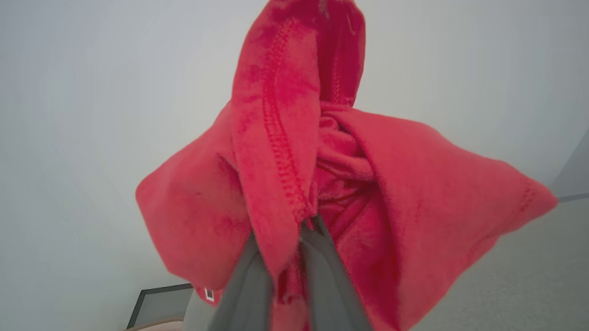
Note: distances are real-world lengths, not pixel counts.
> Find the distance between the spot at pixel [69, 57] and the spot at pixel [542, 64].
It's about 85.0 cm.
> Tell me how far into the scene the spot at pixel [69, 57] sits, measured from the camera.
38.4 cm or so.
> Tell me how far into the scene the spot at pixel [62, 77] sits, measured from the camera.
It's roughly 40.2 cm from the lens.
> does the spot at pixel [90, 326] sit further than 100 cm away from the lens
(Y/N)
N
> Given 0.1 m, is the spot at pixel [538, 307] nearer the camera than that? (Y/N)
N
